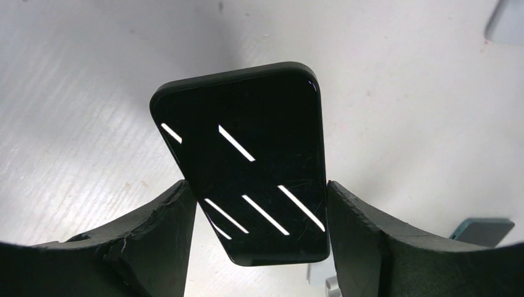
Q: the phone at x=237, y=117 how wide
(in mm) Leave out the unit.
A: 65
